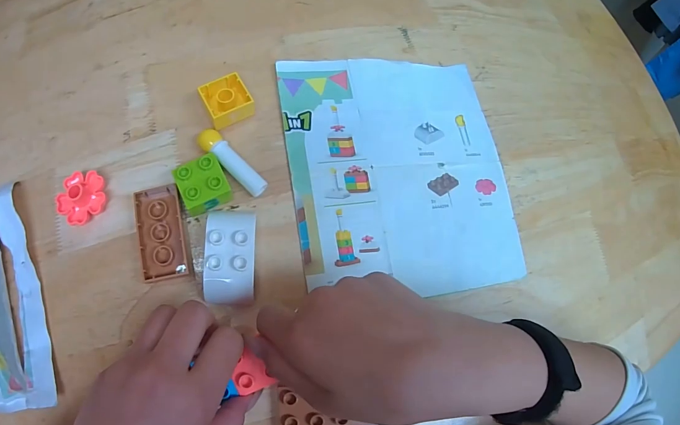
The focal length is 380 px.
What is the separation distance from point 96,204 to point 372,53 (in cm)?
25.8

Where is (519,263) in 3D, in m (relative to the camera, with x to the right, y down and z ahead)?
(0.149, 0.037, 0.287)

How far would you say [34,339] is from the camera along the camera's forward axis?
7.59 inches

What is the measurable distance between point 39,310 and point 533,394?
0.313 m

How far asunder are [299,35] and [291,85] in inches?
2.42

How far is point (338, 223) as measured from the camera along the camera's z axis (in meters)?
0.267

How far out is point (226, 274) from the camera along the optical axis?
0.223 metres

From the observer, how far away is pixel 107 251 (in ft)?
0.745

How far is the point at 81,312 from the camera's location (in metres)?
0.212

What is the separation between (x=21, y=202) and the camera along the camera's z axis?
0.738 feet

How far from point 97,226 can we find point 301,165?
155mm

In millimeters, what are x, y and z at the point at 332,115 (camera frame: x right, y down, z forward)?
(-5, -76, 293)

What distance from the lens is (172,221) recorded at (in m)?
0.239

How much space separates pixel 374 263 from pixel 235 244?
0.096m

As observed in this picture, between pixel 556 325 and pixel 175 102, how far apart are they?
36.4 centimetres

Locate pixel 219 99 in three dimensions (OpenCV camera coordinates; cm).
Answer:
(-8.5, -8.5, 26.0)

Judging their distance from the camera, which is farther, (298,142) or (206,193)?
(298,142)

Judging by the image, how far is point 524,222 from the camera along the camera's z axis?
300mm

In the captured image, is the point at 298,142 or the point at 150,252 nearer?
the point at 150,252

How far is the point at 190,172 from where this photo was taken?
0.237 metres
